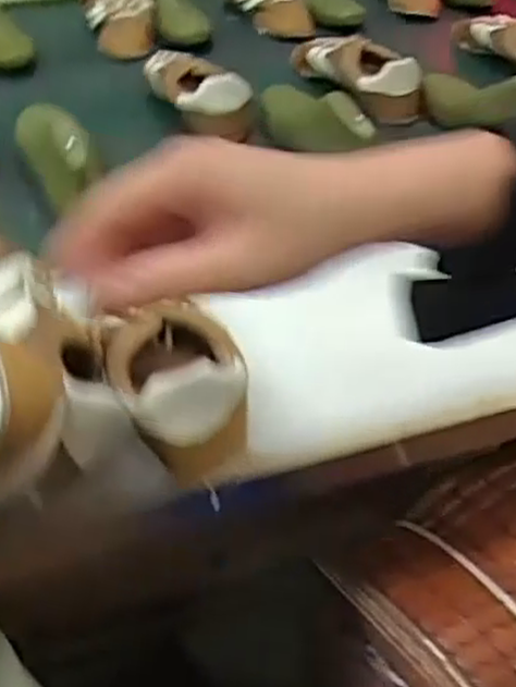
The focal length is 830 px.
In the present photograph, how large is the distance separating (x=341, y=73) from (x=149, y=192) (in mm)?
901

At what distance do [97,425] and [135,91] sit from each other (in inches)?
35.17

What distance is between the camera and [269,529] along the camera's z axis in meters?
1.055

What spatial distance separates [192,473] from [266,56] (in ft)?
2.785

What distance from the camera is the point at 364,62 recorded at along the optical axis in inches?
43.17

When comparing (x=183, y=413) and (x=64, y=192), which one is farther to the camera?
(x=64, y=192)

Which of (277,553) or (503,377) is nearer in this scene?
(503,377)

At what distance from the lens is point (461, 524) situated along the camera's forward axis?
693 millimetres

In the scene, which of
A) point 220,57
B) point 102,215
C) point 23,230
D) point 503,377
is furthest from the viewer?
point 220,57

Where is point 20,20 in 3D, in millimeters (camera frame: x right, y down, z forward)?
(-358, -487, 1200)

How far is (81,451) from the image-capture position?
1.570 ft

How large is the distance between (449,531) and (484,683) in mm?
131

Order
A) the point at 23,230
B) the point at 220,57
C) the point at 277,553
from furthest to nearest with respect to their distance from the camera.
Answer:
the point at 220,57 > the point at 277,553 > the point at 23,230

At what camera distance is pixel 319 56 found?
1.129 m

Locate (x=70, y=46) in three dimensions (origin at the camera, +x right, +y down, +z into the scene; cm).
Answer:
(-28.2, -44.7, 120.4)

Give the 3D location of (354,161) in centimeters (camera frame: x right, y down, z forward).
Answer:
(3.7, -7.1, 32.0)

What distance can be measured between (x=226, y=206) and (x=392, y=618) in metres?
0.421

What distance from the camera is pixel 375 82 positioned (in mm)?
1015

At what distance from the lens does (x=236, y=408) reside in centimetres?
50.2

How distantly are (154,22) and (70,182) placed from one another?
1.750 ft

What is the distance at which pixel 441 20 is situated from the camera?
1.390 metres

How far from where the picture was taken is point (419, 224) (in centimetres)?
32.9

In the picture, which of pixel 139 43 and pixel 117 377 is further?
pixel 139 43
